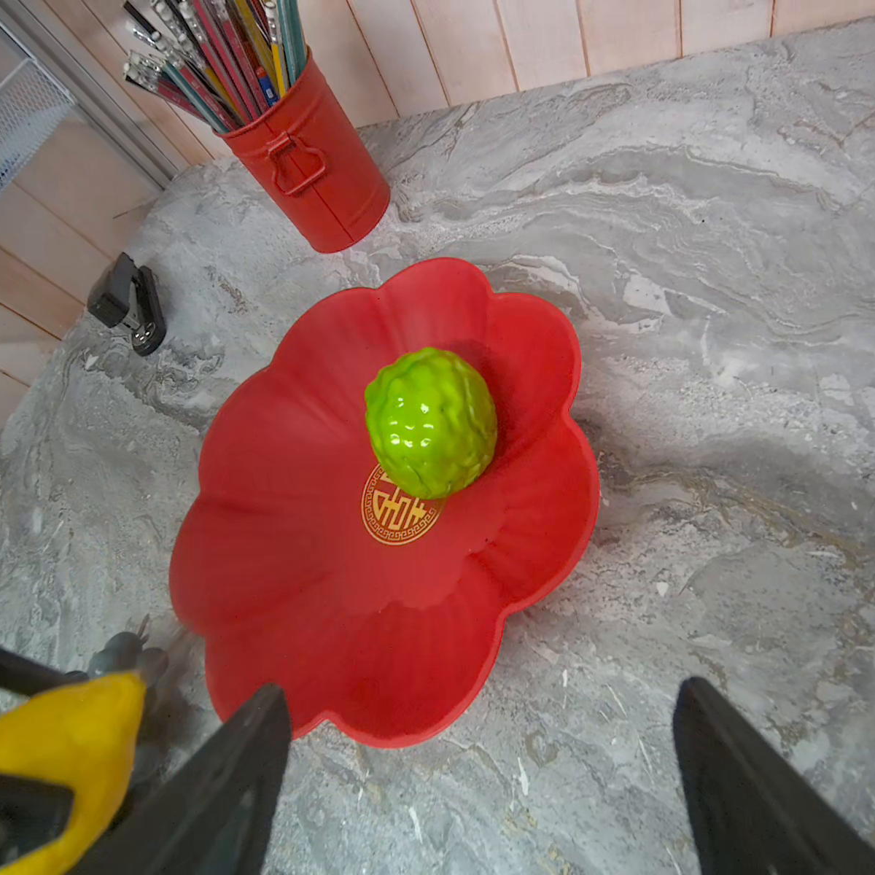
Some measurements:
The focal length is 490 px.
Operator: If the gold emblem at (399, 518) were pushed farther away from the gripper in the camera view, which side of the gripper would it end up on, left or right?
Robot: Left.
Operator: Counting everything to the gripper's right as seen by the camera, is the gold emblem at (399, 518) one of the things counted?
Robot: No.
